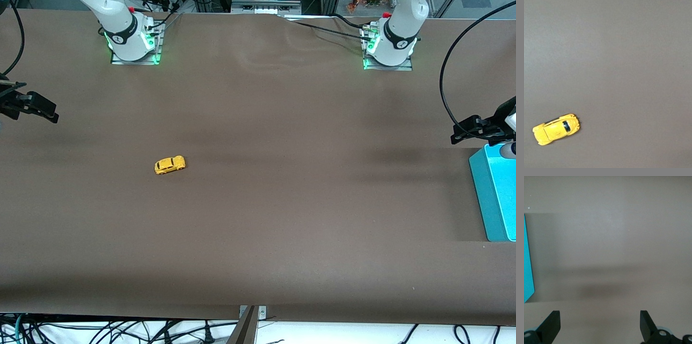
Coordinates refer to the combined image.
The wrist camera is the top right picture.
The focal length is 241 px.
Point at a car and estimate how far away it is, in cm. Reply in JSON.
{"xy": [557, 129], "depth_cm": 52.3}
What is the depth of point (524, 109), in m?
0.551
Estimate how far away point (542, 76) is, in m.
0.535
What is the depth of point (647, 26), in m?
0.510
